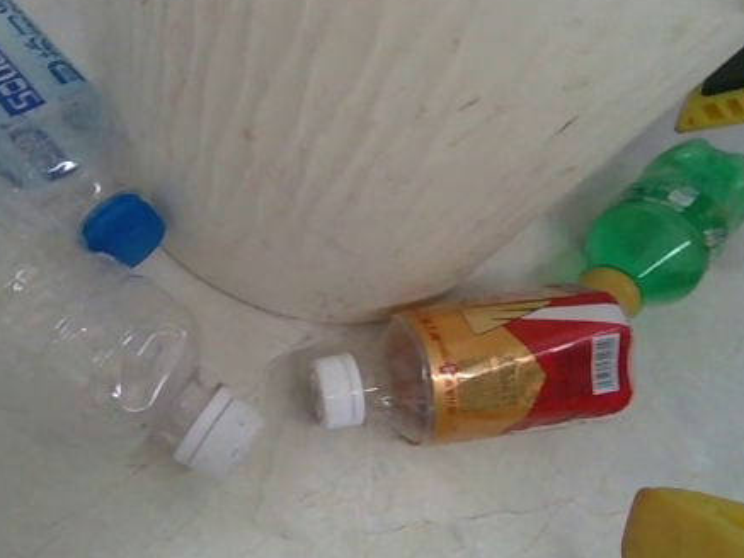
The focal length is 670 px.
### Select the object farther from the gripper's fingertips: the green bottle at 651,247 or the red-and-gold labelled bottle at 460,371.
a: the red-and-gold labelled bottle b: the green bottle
b

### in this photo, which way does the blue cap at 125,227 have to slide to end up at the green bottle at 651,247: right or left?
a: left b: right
b

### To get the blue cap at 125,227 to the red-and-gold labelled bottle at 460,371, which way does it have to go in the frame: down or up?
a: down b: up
a

